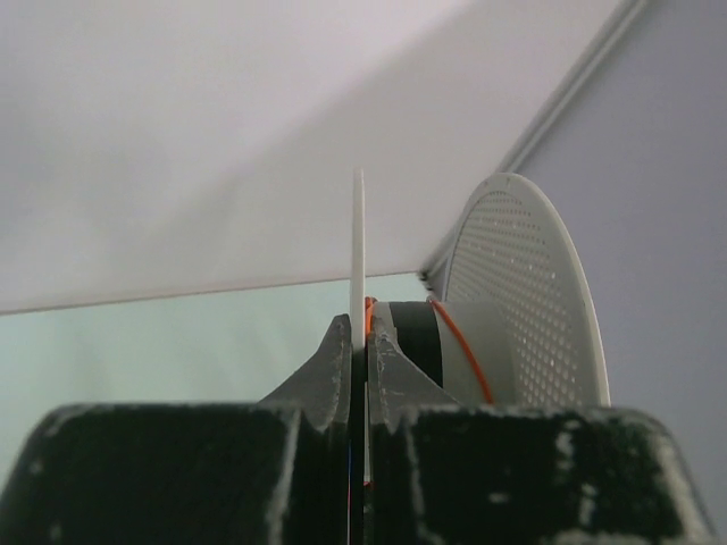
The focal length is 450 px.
### Please report the distance between the lens and the white spool at [528, 295]. (Unit: inches) Round it. Leave out the unit.
6

### Figure out the depth difference between the spot at pixel [704, 407] and the closer spot at pixel [345, 391]
(Unit: inches) Round it. Leave out the unit.
23

### How far from the white spool at [528, 295] is the spot at pixel [22, 290]? (Unit: inches) Round it. Leave out the unit.
26

### Could you estimate how far the spot at pixel [22, 290] is from the camera? (Unit: inches) Round it. Leave out the unit.
23

### distance from the spot at pixel [36, 36] to the spot at pixel [683, 152]? (Unit: inches) Round it. Leave out the unit.
33

### If I'm looking through this camera, how far away is the spot at pixel [259, 239]? (Unit: inches) Round it. Leave out the unit.
29

### Report the depth value at the spot at pixel [36, 36]. (Unit: inches) Round it. Leave out the unit.
16

